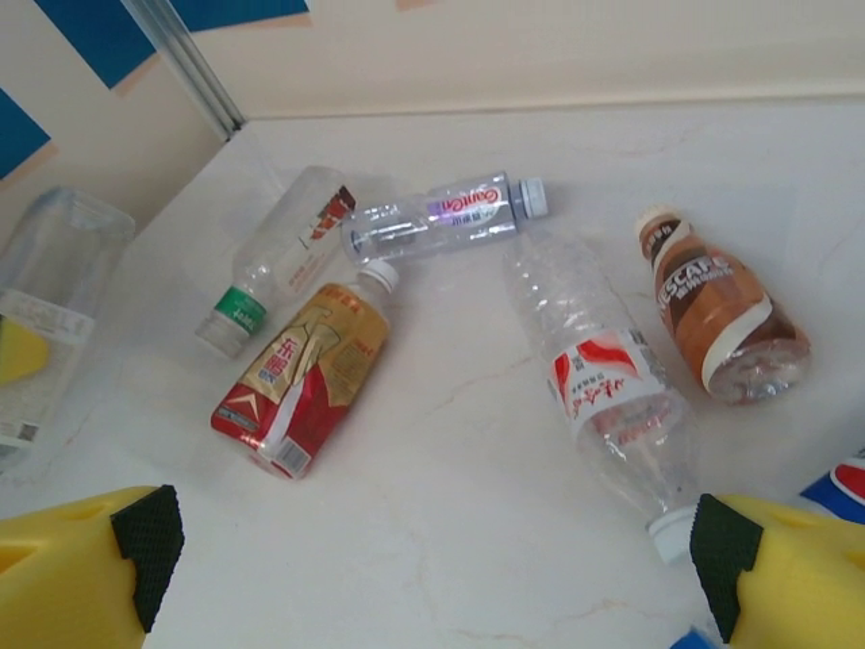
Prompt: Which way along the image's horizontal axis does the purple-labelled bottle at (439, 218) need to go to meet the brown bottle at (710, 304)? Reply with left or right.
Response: Right

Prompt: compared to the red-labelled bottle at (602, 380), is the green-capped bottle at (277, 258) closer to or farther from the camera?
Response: Farther

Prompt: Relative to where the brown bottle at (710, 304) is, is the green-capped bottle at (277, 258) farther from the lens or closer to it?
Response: Farther

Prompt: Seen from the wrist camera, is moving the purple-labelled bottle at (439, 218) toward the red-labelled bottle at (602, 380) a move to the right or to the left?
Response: Right

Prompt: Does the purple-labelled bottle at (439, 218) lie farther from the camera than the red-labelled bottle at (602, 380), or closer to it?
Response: Farther

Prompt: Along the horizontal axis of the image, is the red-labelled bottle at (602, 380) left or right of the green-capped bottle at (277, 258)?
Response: Right

